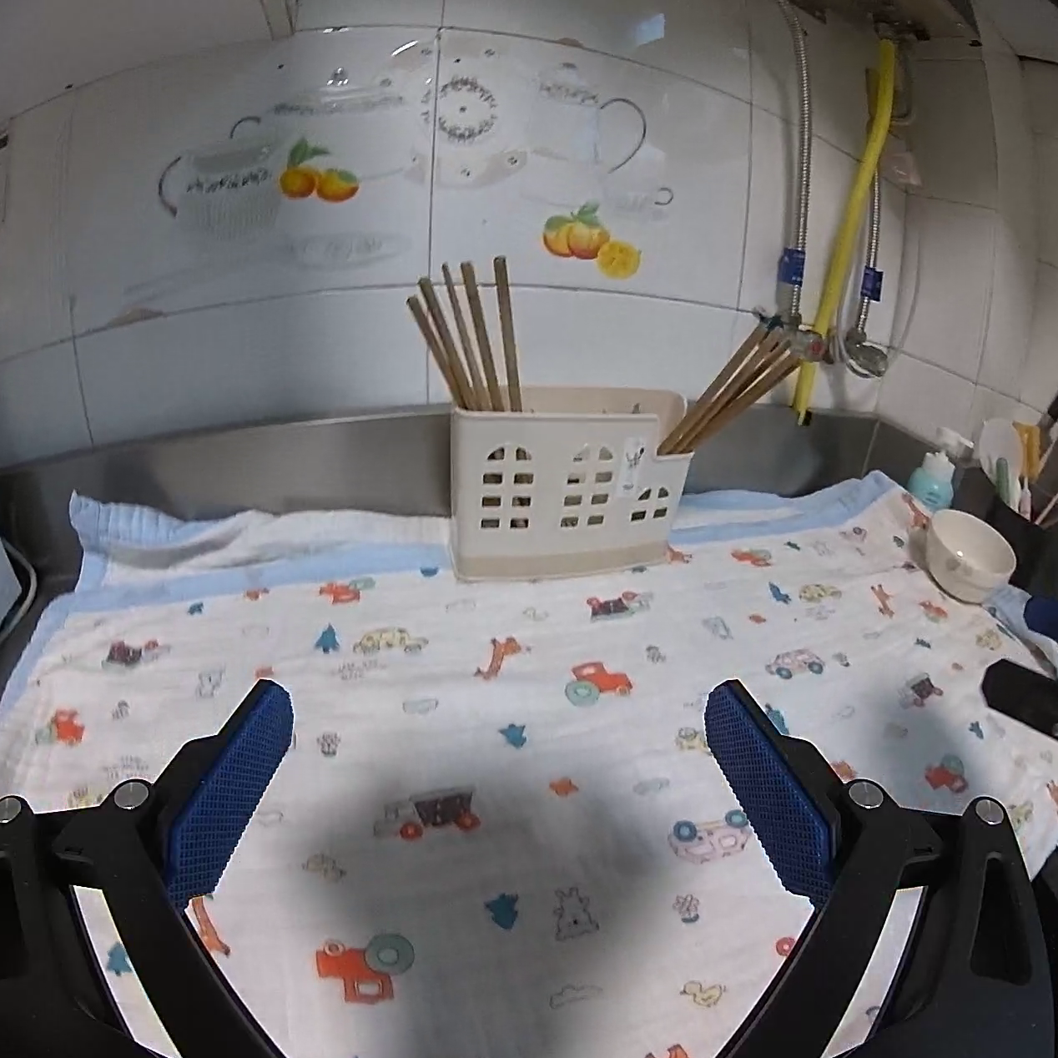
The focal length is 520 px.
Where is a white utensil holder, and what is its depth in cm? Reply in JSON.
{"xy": [561, 487], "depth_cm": 37.8}
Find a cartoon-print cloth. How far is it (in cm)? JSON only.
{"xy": [501, 864], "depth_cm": 21.5}
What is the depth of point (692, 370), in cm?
50.3
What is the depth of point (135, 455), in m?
0.372
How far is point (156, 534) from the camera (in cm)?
36.8
